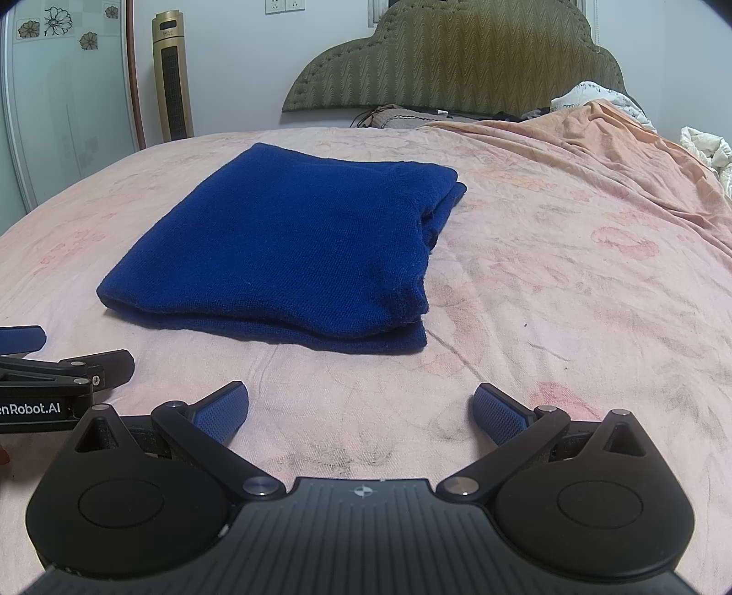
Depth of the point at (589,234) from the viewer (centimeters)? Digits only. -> 27.4
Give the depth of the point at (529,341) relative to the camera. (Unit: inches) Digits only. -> 6.5
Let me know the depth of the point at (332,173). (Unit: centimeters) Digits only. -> 28.7
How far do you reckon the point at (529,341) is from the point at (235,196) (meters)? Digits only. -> 0.233
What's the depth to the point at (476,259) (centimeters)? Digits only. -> 23.4
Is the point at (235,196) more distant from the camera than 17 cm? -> Yes
